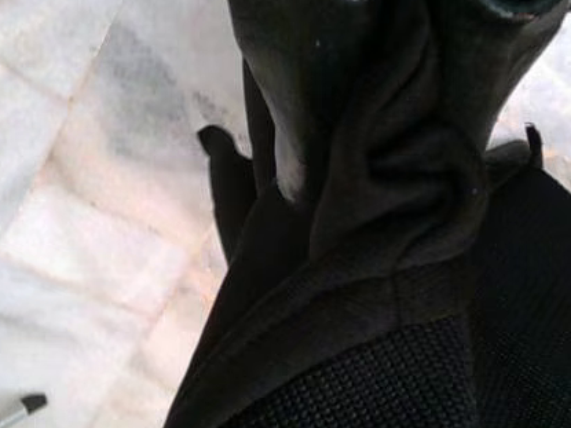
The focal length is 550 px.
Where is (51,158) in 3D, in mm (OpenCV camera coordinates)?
(-325, -76, 797)

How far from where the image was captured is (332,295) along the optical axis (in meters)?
0.066

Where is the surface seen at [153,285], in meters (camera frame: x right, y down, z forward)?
(-0.203, 0.111, 0.869)

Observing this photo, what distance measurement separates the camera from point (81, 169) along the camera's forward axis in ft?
2.634

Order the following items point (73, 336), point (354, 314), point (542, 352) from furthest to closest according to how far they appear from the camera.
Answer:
point (73, 336), point (542, 352), point (354, 314)

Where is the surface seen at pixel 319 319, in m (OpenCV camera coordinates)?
(0.004, 0.013, 0.067)

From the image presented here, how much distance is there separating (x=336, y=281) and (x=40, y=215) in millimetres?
841

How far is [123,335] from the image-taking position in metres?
0.900

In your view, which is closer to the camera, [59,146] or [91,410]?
[59,146]

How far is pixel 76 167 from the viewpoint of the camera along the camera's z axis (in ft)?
2.628

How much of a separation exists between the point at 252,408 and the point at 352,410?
0.042 feet

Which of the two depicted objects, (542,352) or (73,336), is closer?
(542,352)

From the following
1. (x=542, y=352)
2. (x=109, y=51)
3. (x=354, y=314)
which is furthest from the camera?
(x=109, y=51)

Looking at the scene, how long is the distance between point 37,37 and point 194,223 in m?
0.318

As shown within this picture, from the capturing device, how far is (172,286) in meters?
0.871

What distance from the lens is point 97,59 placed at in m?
0.750

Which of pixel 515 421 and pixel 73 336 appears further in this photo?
pixel 73 336

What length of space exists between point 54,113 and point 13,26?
0.378ft

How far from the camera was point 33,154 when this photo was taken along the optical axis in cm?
79.5

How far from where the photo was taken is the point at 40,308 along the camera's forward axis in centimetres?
88.1

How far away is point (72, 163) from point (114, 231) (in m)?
0.115

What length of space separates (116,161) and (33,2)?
0.221 metres

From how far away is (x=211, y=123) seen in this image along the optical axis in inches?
30.76
